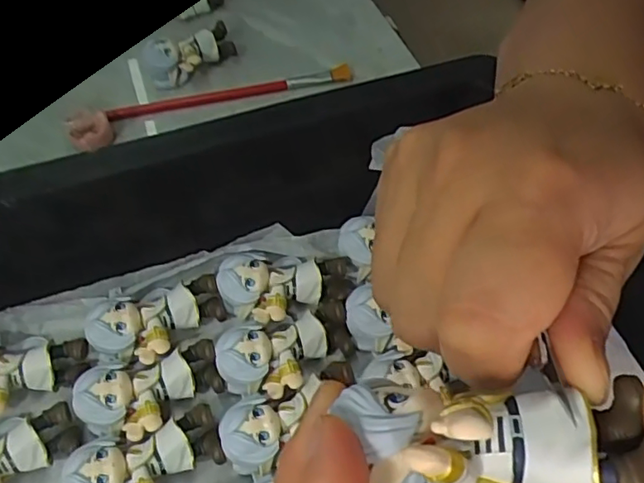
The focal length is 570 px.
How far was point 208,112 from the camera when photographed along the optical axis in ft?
1.26

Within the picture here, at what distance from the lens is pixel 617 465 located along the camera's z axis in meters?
0.10

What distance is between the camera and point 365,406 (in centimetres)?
11.1

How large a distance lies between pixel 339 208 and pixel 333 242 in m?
0.03

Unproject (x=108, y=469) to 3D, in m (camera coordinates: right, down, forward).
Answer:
(-0.084, 0.090, 0.226)

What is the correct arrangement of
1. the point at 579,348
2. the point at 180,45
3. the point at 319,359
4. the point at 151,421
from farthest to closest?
the point at 180,45
the point at 319,359
the point at 151,421
the point at 579,348

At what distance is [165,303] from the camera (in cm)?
26.9

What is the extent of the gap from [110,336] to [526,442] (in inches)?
8.05

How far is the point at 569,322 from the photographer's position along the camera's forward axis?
113mm

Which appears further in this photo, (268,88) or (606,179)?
(268,88)

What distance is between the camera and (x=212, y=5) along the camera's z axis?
1.449 feet

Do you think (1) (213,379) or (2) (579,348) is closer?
(2) (579,348)

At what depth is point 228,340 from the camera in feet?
0.83

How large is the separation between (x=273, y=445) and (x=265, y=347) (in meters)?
0.04

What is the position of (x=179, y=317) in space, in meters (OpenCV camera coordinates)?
(-0.068, 0.036, 0.271)

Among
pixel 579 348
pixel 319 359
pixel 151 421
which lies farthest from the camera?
pixel 319 359

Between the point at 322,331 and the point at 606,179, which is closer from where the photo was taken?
the point at 606,179

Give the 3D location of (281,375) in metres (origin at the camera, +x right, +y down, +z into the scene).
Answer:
(-0.018, 0.059, 0.254)

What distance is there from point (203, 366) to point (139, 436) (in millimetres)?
40

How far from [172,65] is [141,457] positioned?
256mm

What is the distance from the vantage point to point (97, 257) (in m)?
0.27

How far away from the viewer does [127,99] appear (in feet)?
1.33
